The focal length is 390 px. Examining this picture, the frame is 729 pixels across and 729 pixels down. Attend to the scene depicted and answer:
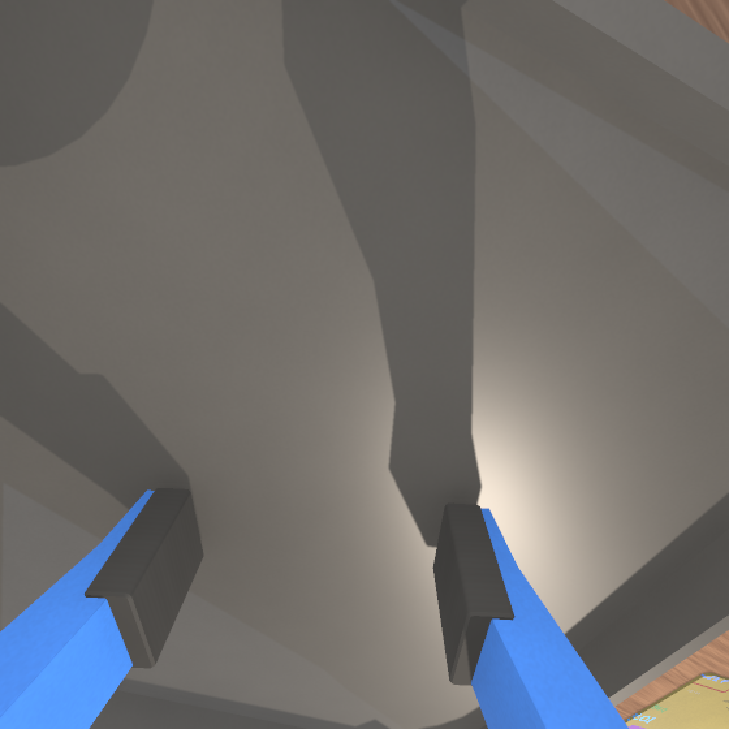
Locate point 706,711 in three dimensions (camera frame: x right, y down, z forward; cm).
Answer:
(13.8, 14.0, 15.7)

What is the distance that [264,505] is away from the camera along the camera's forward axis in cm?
10.3

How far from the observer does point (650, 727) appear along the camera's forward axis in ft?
0.536

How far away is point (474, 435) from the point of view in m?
0.093

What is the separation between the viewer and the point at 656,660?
11.1 centimetres

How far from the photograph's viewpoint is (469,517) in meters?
0.093

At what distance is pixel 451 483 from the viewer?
0.100m

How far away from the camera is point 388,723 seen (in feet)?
0.520

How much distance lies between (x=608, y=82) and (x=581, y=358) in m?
0.049

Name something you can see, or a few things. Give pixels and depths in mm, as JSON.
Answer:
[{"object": "tray", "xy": [367, 331], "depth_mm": 81}]

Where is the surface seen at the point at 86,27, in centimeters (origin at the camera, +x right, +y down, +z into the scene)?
(-4.2, -5.1, 5.9)

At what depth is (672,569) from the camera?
0.114 metres
